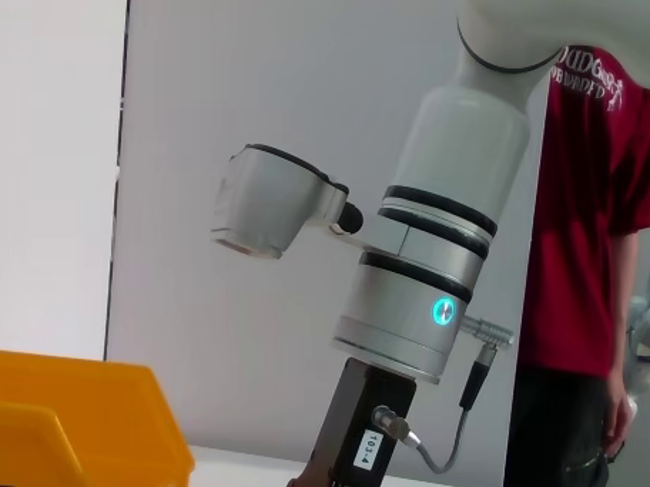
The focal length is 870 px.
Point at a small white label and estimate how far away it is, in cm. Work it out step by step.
Pixel: (365, 456)
Edge pixels: (362, 467), (374, 432)
Size in pixels = sqrt((374 - 362)^2 + (467 - 432)^2) = 37 px
Actual size ≈ 1.7 cm
Depth = focal length * actual size / size in pixels = 870 * 1.7 / 37 = 40.0 cm
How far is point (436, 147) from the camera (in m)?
0.434
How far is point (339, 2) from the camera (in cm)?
81.2
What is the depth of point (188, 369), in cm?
86.2
